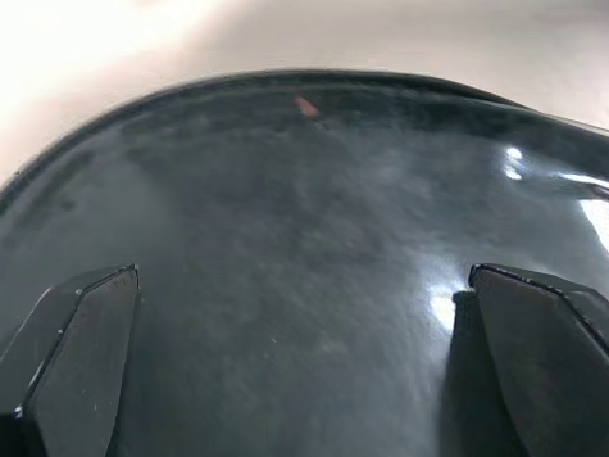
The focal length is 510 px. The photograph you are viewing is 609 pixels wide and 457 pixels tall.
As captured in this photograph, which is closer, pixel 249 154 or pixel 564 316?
pixel 564 316

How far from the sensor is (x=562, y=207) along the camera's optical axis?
0.124 metres

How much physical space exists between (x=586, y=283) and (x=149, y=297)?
9.5 centimetres

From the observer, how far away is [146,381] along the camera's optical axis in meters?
0.099

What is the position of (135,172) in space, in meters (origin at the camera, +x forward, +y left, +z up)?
(0.131, 0.045, 0.015)

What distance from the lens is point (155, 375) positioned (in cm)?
10.0

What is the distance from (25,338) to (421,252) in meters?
0.082

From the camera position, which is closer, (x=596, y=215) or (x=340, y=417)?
(x=340, y=417)

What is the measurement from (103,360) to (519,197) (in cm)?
10.0

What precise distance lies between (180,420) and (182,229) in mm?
45

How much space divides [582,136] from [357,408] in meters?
0.089

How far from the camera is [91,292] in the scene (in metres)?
0.076

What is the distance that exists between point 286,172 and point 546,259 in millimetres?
64

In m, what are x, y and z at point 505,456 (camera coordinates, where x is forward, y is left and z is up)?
(0.090, -0.035, -0.040)

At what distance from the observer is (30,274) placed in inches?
4.39

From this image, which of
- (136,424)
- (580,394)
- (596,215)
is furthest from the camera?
(596,215)

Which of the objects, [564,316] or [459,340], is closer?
[564,316]

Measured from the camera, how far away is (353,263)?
0.115 m

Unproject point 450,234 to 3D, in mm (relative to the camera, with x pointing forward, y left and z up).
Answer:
(120, -33, -1)

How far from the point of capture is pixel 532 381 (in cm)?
8.2

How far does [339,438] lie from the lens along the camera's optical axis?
0.093 meters

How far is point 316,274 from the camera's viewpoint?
0.371ft

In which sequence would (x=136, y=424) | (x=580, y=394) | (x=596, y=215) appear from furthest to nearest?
(x=596, y=215), (x=136, y=424), (x=580, y=394)
